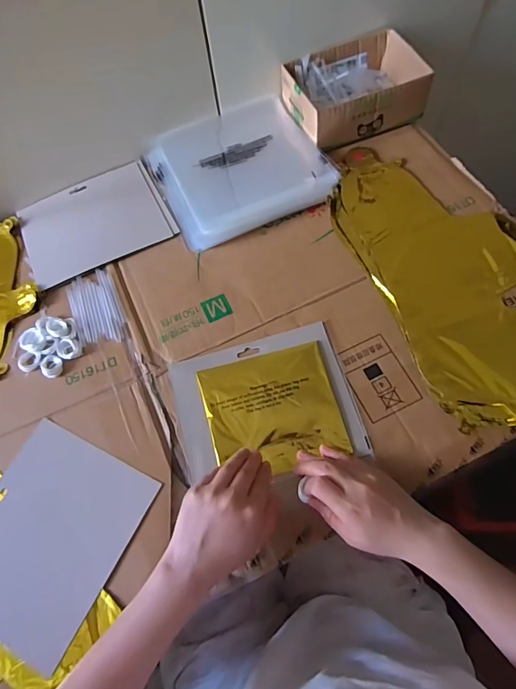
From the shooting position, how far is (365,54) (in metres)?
0.675

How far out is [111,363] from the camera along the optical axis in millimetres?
534

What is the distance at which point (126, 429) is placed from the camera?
0.495m

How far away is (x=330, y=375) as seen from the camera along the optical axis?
506 millimetres

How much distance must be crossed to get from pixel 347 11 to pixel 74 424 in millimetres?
751

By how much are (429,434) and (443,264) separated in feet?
0.731

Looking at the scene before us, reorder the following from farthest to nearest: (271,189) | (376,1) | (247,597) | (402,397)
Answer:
1. (376,1)
2. (271,189)
3. (247,597)
4. (402,397)

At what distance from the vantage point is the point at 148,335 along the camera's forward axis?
0.547 m

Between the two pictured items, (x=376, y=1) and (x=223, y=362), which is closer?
(x=223, y=362)

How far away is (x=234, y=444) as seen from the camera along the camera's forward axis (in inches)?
18.77

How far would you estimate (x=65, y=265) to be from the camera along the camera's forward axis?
610 mm

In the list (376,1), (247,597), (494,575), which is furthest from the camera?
(376,1)

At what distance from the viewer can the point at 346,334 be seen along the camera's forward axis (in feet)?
1.726

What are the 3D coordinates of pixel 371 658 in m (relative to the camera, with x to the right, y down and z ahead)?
(0.108, 0.300, 0.415)

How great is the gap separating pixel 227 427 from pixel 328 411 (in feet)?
0.378

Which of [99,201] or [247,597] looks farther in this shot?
[99,201]

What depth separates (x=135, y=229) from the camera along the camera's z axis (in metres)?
0.626

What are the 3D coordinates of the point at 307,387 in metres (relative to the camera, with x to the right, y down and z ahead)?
(0.056, 0.049, 0.497)

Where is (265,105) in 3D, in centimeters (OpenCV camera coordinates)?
(1.3, -38.2, 69.4)

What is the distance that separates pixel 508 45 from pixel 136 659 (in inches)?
60.29

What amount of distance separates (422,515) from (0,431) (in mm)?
475

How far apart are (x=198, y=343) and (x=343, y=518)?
260 millimetres

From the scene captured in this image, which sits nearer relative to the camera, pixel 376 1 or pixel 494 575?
pixel 494 575
